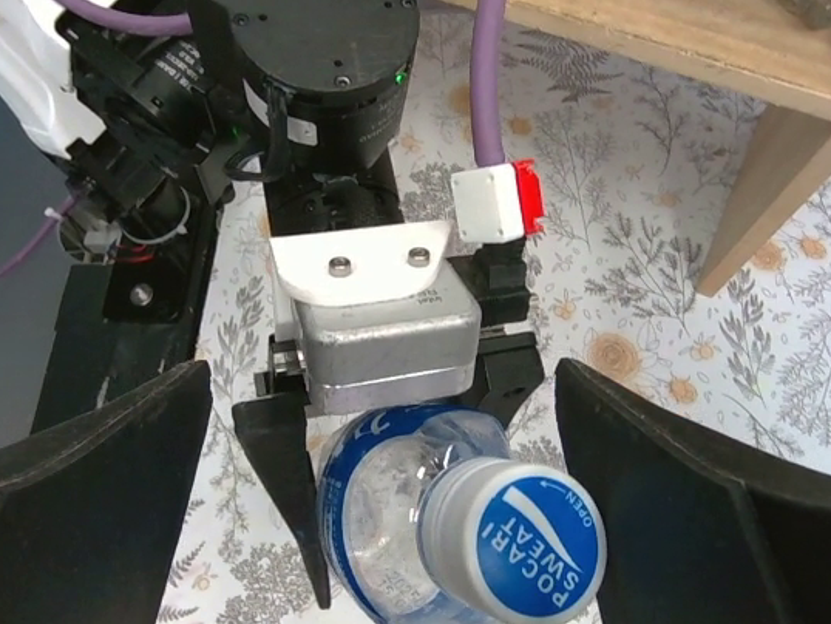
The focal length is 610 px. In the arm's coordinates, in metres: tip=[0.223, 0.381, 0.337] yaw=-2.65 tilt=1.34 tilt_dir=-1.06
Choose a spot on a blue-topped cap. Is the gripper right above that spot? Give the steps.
Blue-topped cap: at (512, 530)
Going straight down, the gripper lands at: (381, 375)
Gap right in the picture ≈ 0.026 m
Gap up in the picture ≈ -0.039 m
Picture right, in the arm's axes = (cos(yaw), sin(yaw)) = (cos(-2.65), sin(-2.65)) = (-0.882, -0.472)
Picture up, in the arm's axes = (-sin(yaw), cos(yaw)) = (0.472, -0.882)
Move = gap right × picture right + gap up × picture up = 0.026 × (-0.882, -0.472) + (-0.039) × (0.472, -0.882) = (-0.041, 0.022) m
Target = tip + move = (0.223, 0.381) + (-0.041, 0.022) = (0.182, 0.403) m
Distance to move = √((-0.041)² + 0.022²) = 0.047 m
Lined up (within 0.02 m)? 0.047 ≥ 0.02, so no
